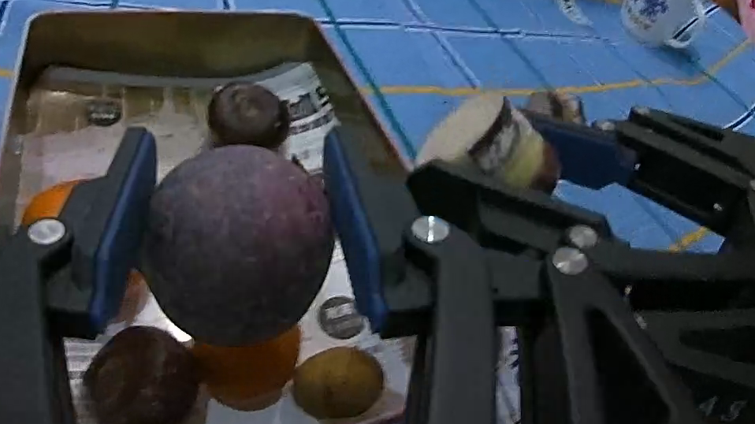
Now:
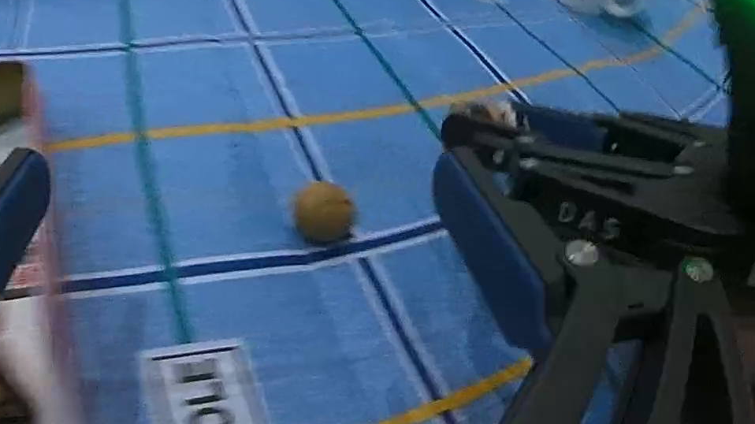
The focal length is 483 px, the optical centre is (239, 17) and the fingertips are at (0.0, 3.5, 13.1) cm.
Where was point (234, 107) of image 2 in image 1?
[433, 77]
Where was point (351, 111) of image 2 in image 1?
[513, 89]
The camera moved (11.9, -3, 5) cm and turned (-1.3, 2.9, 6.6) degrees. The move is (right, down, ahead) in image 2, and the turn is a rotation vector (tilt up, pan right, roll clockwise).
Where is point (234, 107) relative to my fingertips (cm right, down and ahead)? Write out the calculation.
In image 1: (433, 77)
Lens distortion: too large to triangulate
Estimated depth ~ 25.3 cm
Right of the camera = (x - centre x) * depth / focal length = (234 - 239) * 25.3 / 483 = -0.3 cm
Down from the camera = (y - centre y) * depth / focal length = (107 - 17) * 25.3 / 483 = 4.7 cm
From the fingertips = (right, down, depth) - fingertips = (-0.3, 4.7, 25.3) - (0.0, 3.5, 13.1) = (-0.3, 1.2, 12.2) cm
Would the fingertips close on that exact spot? no
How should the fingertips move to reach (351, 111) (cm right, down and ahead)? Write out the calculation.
In image 1: (513, 89)
Lens distortion: too large to triangulate
Estimated depth ~ 25.6 cm
Right of the camera ~ 6.2 cm
Down from the camera ~ 5.1 cm
From the fingertips = (right, down, depth) - fingertips = (6.2, 5.1, 25.6) - (0.0, 3.5, 13.1) = (6.2, 1.6, 12.5) cm
Would the fingertips close on that exact spot? no
